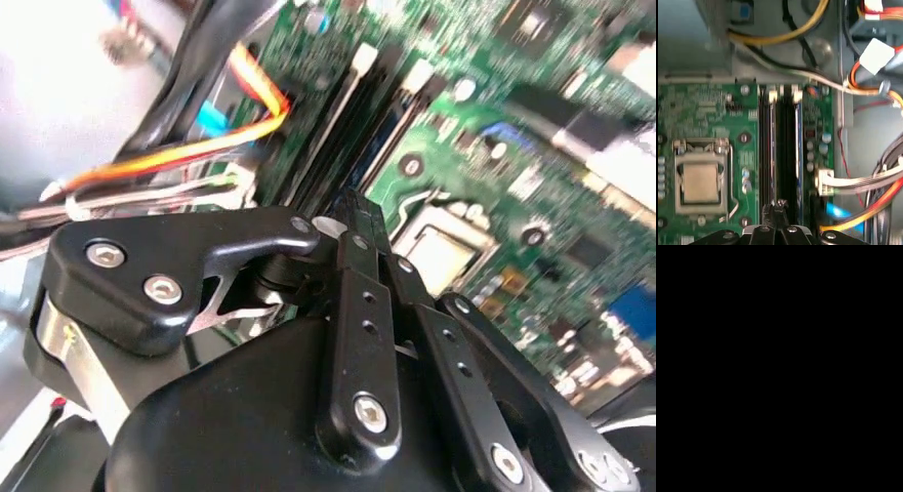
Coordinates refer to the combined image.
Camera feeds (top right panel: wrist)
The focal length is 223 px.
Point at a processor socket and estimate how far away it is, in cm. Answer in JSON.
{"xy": [700, 176], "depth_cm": 19.4}
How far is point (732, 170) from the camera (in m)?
0.196
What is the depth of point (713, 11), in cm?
12.0
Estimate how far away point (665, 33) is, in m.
0.115
